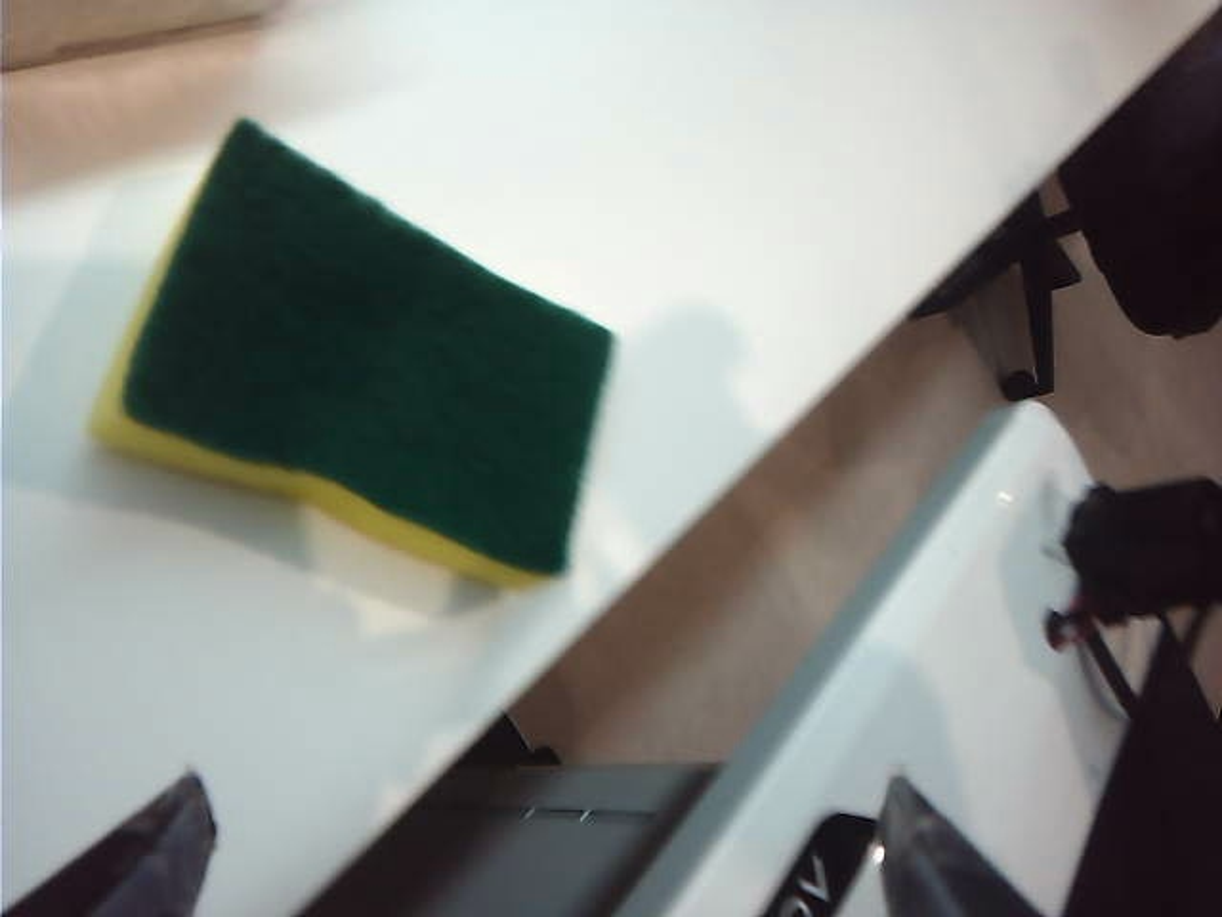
the sponge distance to camera ... 18 cm
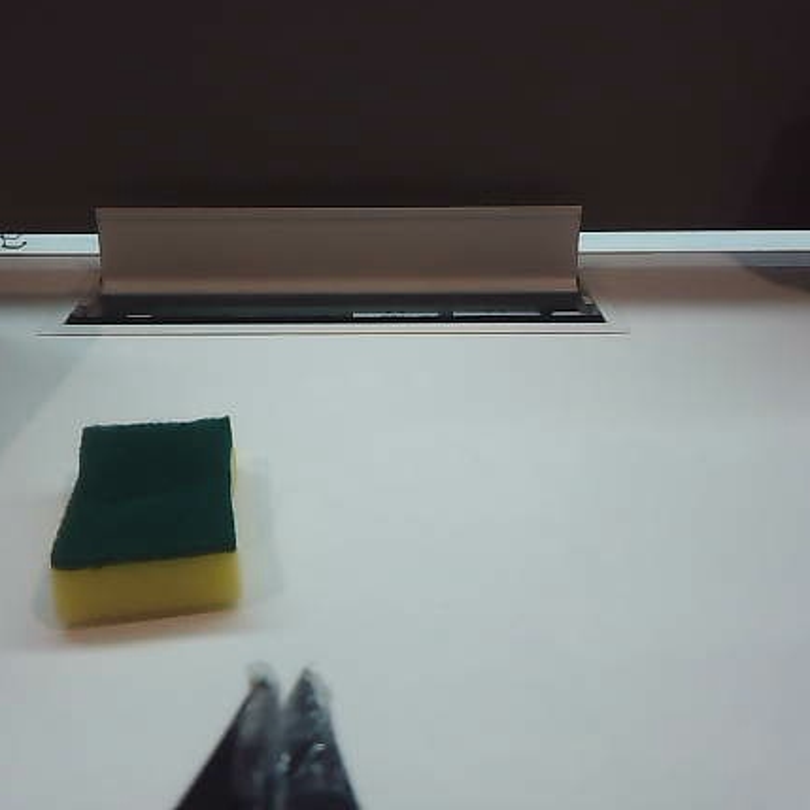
the yellow sponge distance to camera ... 35 cm
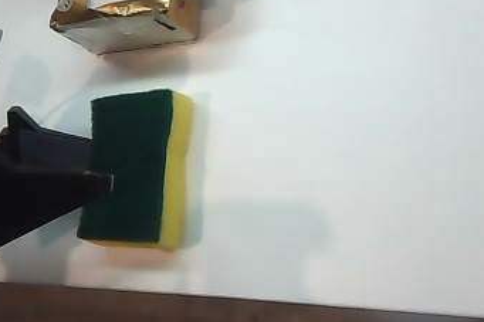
the sponge distance to camera ... 43 cm
